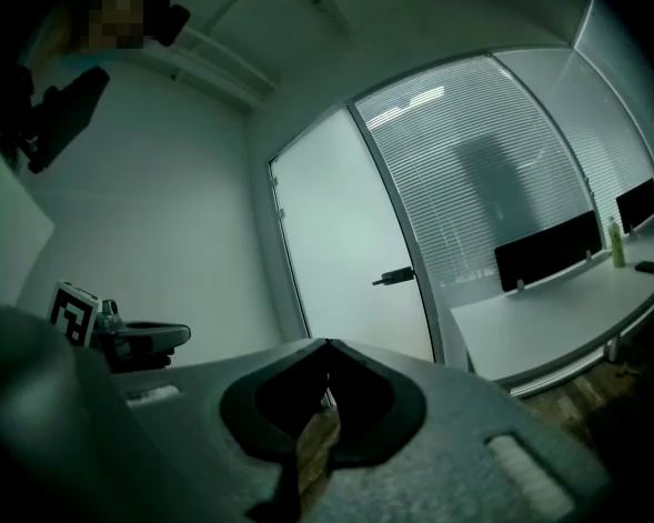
How far do you reckon the handle at x=396, y=275 is from point x=359, y=152 (inches)?
About 33.0 inches, straight-line.
Estimate how far from the lens point x=418, y=243 is. Measure in inches.
33.0 inches from the camera.
I'm wondering how far point x=462, y=297 is from point x=412, y=213. Measure in inches.
That's roughly 20.9 inches.
Between the handle at x=396, y=275 and point x=376, y=229, which is nearer the lens?
That's the handle at x=396, y=275.
Assess if point x=359, y=152 is at a larger distance from the camera than point x=412, y=213. Write 1 for yes and 0 for no.
1
How far is point x=462, y=297 from me, looking through this camera (inches)?
Approximately 28.8 inches.
